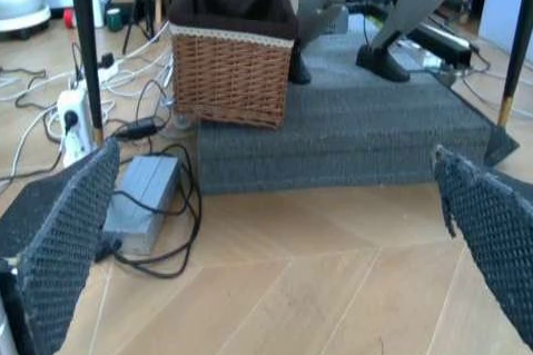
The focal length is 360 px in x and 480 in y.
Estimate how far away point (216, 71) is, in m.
0.890
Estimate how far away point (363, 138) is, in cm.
90.4
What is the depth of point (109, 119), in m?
1.285
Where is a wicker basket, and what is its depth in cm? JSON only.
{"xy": [230, 75], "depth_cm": 89.3}
